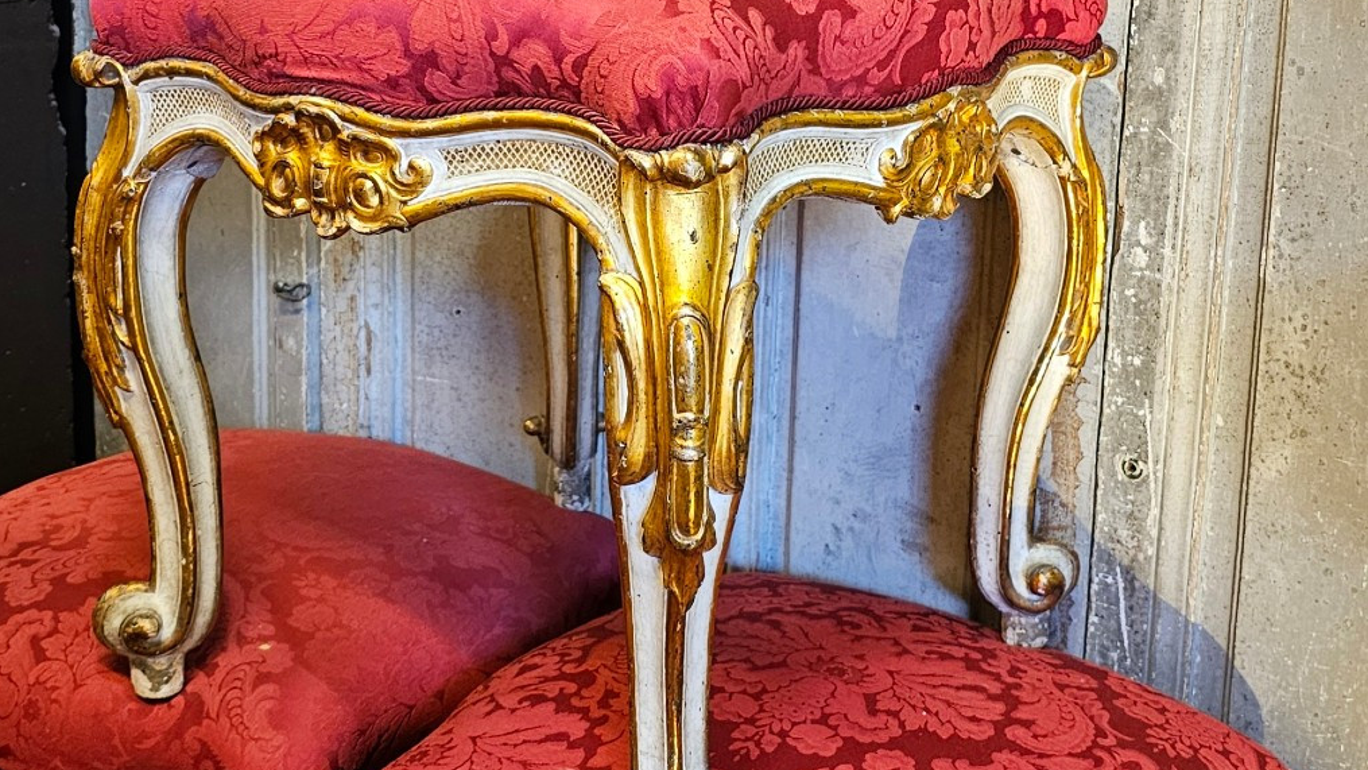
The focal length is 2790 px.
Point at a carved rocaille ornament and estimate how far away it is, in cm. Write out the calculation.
Position in the image: (334, 173)
Edge pixels: (254, 146), (413, 198)
Size in the image = √((413 − 254)² + (198 − 146)²) = 167 px
True size ≈ 9.1 cm
Distance from the camera = focal length × true size / size in the image = 2790 × 9.1 / 167 = 152.0 cm
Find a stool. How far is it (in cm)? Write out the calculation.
Position in the image: (617, 139)
Edge pixels: (92, 171), (1103, 204)
Size in the image = √((1103 − 92)² + (204 − 171)²) = 1012 px
True size ≈ 54.3 cm
Distance from the camera = focal length × true size / size in the image = 2790 × 54.3 / 1012 = 149.7 cm
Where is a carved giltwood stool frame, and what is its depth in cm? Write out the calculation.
Position in the image: (648, 341)
Edge pixels: (82, 325), (1085, 349)
Size in the image = √((1085 − 82)² + (349 − 325)²) = 1003 px
True size ≈ 54.6 cm
Distance from the camera = focal length × true size / size in the image = 2790 × 54.6 / 1003 = 151.9 cm
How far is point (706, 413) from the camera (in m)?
1.414
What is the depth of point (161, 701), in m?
1.680
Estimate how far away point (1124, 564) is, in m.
1.911
